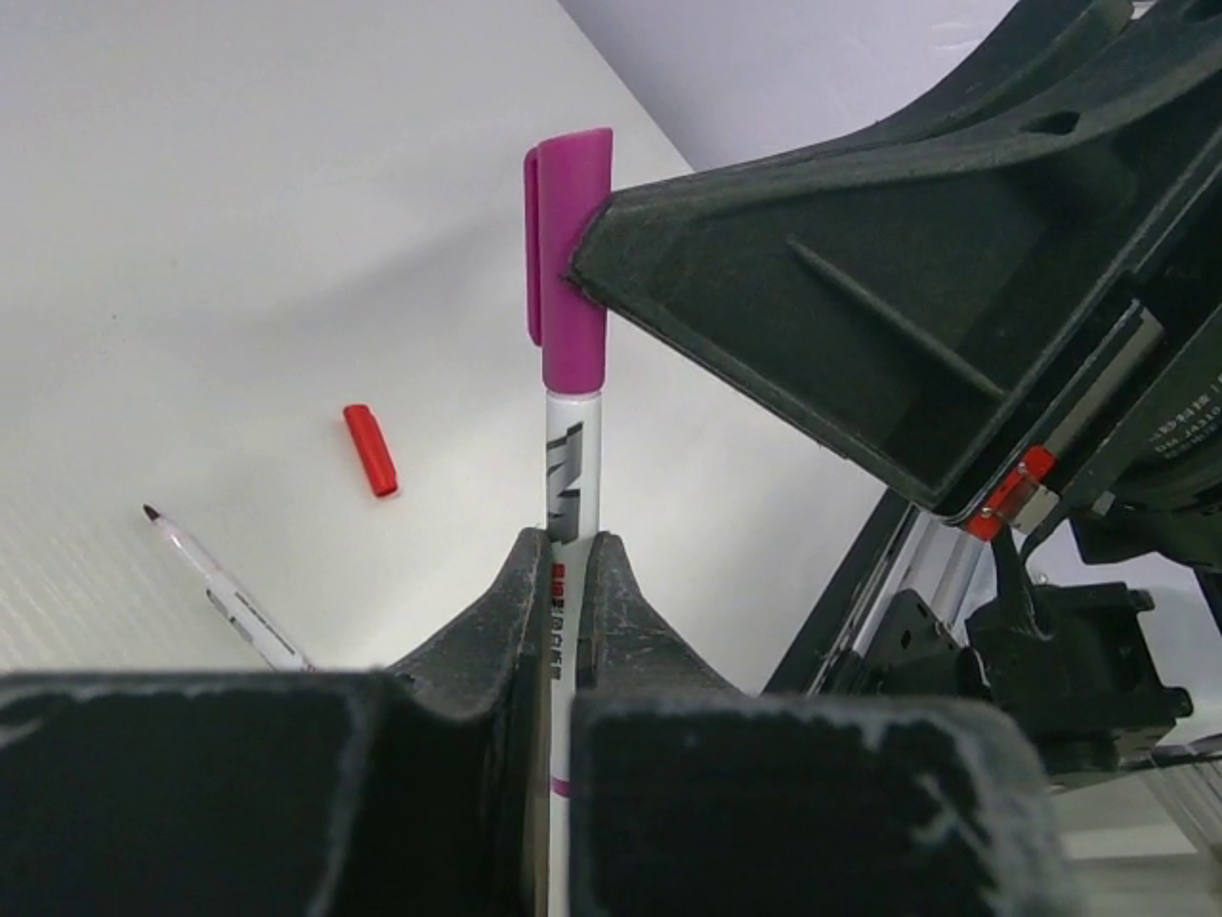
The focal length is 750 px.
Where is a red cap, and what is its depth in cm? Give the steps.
Location: (369, 447)
Edge pixels: (355, 404), (389, 495)
Apparent size = √((389 − 355)² + (495 − 404)²) = 97 px
Real size ≈ 4.4 cm
Depth = focal length × real size ÷ apparent size = 750 × 4.4 ÷ 97 = 34.0 cm
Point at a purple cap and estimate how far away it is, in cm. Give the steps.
Location: (573, 341)
Edge pixels: (568, 134), (568, 398)
Apparent size = 398 − 134 = 264 px
Real size ≈ 4.1 cm
Depth = focal length × real size ÷ apparent size = 750 × 4.1 ÷ 264 = 11.6 cm
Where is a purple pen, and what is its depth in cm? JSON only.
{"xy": [573, 480], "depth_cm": 13.3}
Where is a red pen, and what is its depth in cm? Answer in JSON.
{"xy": [224, 589], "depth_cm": 27.1}
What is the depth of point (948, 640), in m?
0.51
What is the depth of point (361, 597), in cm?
30.2
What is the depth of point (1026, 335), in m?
0.13
